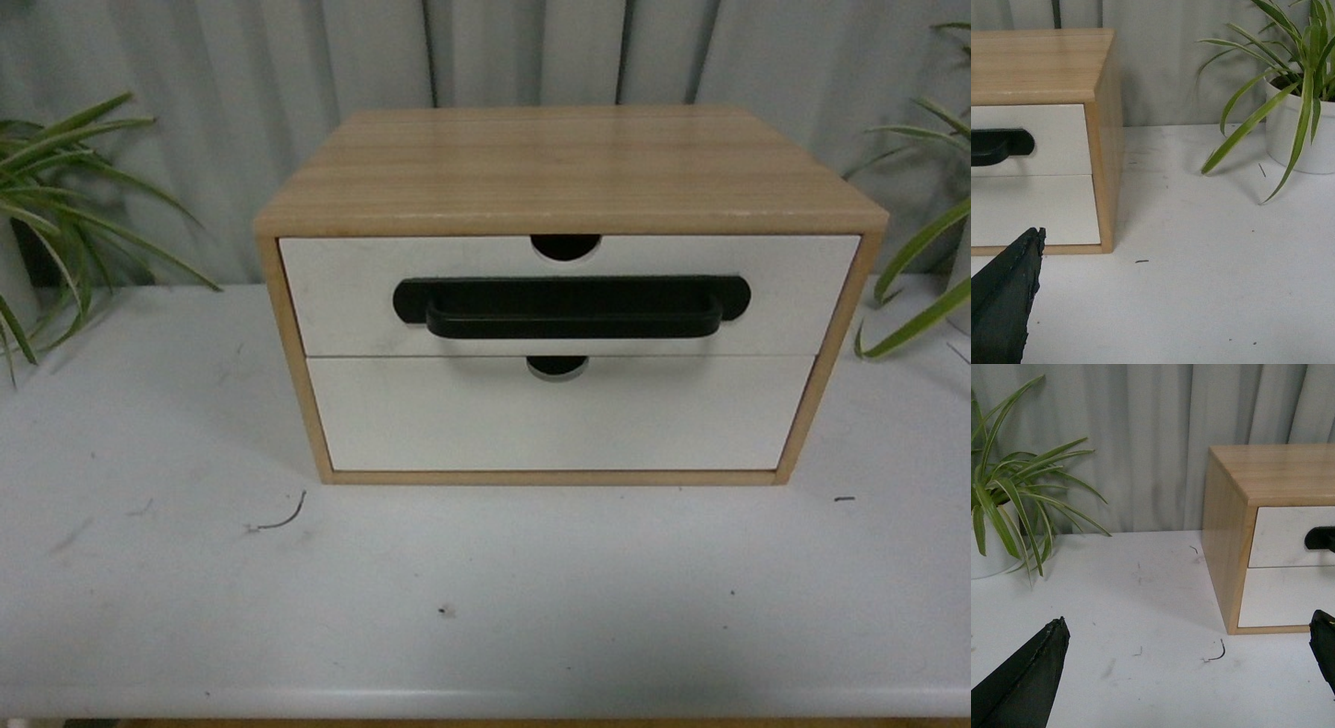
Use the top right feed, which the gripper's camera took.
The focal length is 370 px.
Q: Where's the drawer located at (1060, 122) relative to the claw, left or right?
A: Left
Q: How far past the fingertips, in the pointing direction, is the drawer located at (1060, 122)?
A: About 9.2 inches
